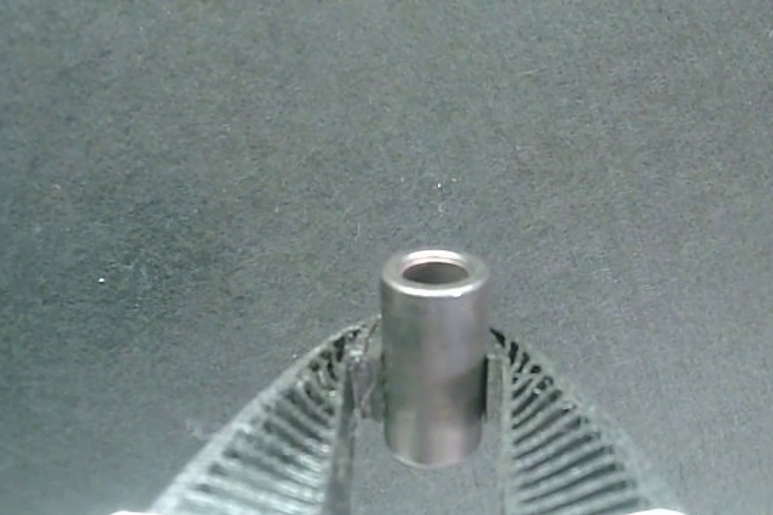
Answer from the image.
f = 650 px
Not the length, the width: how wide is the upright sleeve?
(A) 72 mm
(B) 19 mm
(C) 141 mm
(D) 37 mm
(B)
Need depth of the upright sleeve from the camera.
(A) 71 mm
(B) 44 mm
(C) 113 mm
(C)
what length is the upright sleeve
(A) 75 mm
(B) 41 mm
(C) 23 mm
(B)
